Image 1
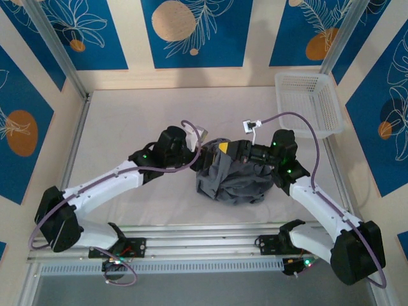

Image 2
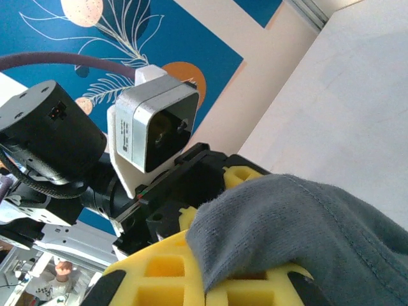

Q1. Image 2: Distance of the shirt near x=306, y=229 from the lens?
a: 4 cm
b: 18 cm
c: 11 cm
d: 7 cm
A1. d: 7 cm

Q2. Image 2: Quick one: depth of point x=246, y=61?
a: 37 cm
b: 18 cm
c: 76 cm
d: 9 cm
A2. c: 76 cm

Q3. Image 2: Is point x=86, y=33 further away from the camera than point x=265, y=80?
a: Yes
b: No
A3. b: No

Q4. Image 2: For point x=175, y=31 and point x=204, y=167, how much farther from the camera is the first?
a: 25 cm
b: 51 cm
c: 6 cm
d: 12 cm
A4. b: 51 cm

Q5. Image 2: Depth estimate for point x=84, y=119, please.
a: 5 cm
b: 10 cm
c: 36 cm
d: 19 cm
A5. d: 19 cm

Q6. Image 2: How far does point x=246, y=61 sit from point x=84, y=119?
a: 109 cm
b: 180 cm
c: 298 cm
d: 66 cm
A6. d: 66 cm

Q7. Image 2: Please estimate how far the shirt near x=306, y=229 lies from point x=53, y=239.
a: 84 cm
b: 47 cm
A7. b: 47 cm

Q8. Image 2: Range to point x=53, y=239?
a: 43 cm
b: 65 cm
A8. a: 43 cm

